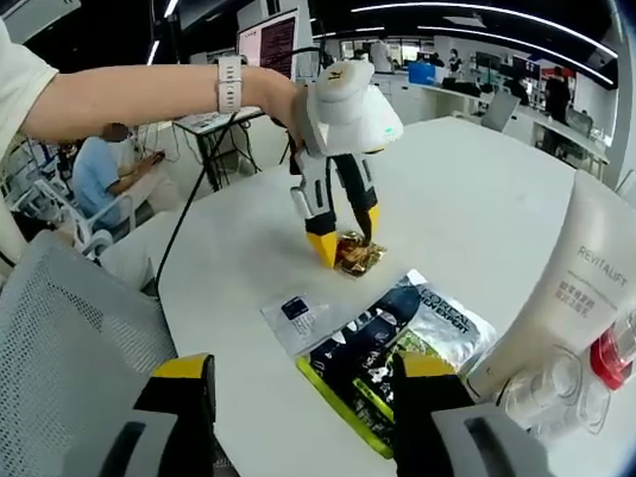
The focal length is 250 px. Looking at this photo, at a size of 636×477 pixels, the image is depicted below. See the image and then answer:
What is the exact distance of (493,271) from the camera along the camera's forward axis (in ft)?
0.83

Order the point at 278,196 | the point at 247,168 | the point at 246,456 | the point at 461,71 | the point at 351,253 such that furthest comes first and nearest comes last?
the point at 461,71 → the point at 247,168 → the point at 278,196 → the point at 351,253 → the point at 246,456

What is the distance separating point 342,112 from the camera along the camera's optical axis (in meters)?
0.15

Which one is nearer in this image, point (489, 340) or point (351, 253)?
point (489, 340)

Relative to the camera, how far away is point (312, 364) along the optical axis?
0.20 metres

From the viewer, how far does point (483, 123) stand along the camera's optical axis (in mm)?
1581

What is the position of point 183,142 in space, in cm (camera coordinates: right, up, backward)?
(-91.7, 67.7, -146.7)

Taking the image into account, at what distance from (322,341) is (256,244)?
0.550 feet

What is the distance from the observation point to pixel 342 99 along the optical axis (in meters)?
0.14

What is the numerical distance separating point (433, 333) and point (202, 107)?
1.022ft

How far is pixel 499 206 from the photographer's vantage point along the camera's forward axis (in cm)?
35.6

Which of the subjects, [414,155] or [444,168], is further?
[414,155]

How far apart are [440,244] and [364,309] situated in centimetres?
14.3

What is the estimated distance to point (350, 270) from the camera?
0.891 ft

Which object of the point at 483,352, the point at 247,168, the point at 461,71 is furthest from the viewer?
the point at 461,71

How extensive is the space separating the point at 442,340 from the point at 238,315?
0.20m

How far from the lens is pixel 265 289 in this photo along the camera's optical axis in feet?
0.87

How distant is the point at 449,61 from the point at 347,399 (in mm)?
5932

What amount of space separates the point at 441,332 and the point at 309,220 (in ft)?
0.54

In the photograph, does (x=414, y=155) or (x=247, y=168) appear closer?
(x=414, y=155)

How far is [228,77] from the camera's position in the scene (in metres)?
0.19

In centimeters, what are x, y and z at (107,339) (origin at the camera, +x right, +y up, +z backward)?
(-18.8, -9.0, -15.2)

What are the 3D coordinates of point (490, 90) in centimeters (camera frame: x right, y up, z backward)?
(333.7, 283.0, -333.6)
